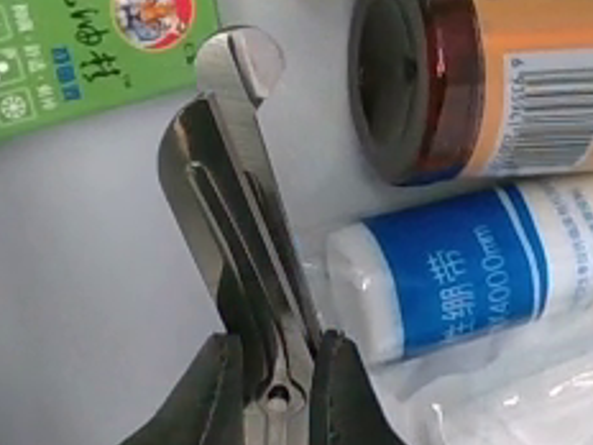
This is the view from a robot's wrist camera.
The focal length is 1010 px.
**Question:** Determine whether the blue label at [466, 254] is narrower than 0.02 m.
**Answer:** No.

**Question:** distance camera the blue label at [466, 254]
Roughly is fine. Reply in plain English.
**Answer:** Looking through the camera, the blue label at [466, 254] is about 0.21 m away.

